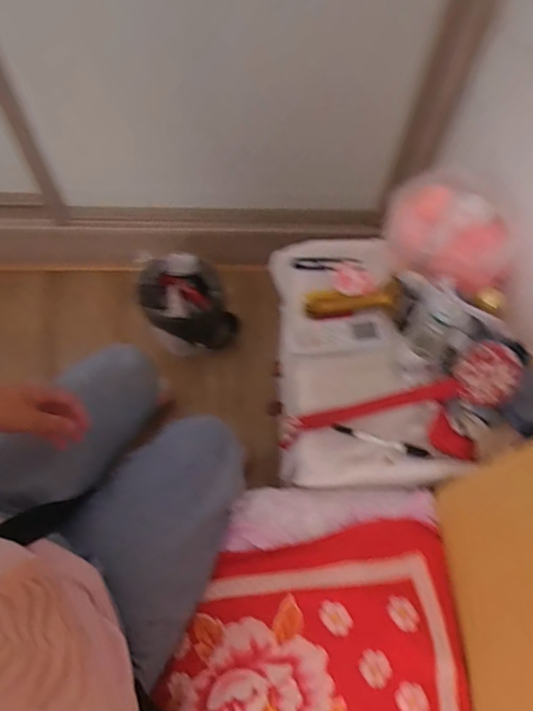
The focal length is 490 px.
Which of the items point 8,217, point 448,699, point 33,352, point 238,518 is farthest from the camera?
point 33,352

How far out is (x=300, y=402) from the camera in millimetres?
713

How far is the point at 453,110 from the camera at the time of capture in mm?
1030

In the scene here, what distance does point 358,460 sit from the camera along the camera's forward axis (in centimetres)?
68.1

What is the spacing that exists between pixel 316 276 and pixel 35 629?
69.1 centimetres

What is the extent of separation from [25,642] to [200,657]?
14.85 inches

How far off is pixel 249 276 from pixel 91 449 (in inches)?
30.79

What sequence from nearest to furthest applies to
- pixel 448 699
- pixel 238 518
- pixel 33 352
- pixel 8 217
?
1. pixel 448 699
2. pixel 238 518
3. pixel 8 217
4. pixel 33 352

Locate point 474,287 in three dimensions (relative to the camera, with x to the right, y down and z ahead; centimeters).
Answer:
(31.3, -10.1, 73.8)

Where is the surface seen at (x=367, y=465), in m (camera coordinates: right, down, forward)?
(0.143, 0.156, 0.677)

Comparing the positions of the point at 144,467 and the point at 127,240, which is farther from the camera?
the point at 127,240

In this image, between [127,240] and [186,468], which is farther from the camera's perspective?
[127,240]

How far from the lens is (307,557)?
615mm

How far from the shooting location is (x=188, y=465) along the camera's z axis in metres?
0.64

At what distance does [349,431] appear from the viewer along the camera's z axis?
2.290ft

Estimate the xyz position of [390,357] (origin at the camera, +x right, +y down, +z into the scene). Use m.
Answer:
(0.190, 0.004, 0.748)

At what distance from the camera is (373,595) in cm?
56.8

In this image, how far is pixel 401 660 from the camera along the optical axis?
0.54 metres

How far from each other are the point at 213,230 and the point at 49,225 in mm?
404

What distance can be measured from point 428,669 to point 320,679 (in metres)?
0.12

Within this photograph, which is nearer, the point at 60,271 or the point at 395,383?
the point at 395,383

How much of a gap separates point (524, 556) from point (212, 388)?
96.8 centimetres

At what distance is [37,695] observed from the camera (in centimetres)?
24.2
